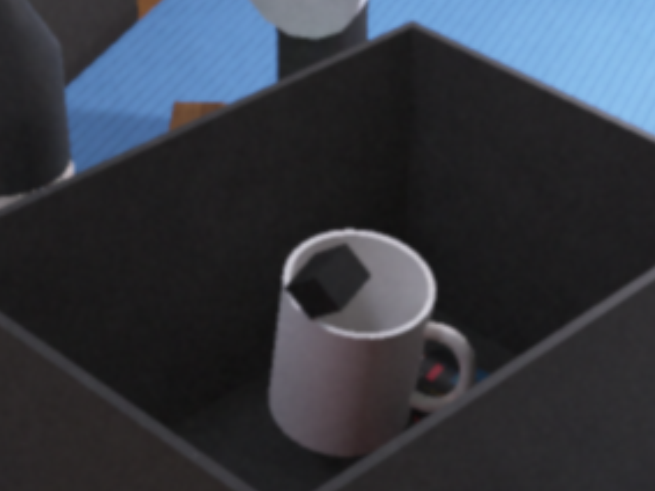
[request] Distance of the block @ (327, 281) from the lens?
[reply] 104.4 cm
[request] Distance of the mug @ (359, 374) from the lens?
[reply] 108.7 cm
[request] Distance of the surface at (227, 478) from the lens?
[reply] 84.6 cm
[request] Distance of the surface at (501, 49) from the lens?
[reply] 166.0 cm
[request] Distance of the surface at (251, 362) from the lens?
[reply] 124.6 cm
[request] Distance of the surface at (302, 61) from the lens?
[reply] 142.0 cm
[request] Quick one: depth of the surface at (389, 235)?
[reply] 130.1 cm
[request] Please tell me the depth of the surface at (130, 357) as seen from the camera.
[reply] 115.6 cm
